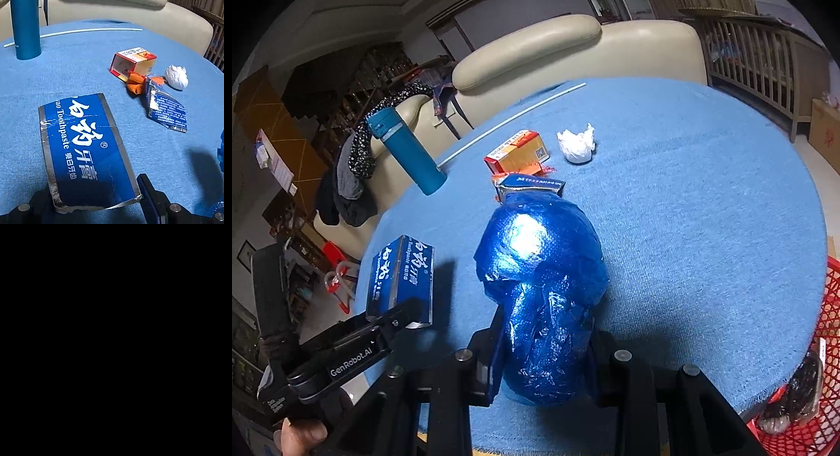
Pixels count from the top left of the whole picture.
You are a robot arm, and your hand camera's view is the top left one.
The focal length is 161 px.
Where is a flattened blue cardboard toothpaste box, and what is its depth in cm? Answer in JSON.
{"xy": [84, 147], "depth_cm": 10.5}
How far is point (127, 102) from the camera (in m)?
0.252
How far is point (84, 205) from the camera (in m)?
0.087
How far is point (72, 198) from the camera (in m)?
0.088
